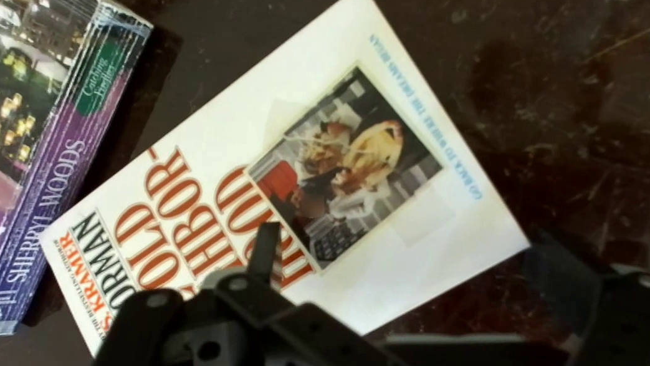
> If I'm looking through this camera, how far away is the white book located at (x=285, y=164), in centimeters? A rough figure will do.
19 cm.
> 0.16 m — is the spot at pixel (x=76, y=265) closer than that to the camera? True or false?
False.
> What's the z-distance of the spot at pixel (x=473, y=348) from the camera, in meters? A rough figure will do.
0.09 m from the camera.
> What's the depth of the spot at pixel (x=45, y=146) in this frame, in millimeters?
Approximately 195 mm.
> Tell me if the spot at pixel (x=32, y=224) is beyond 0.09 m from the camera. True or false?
True.
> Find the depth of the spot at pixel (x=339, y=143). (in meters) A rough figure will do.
Depth: 0.18 m.
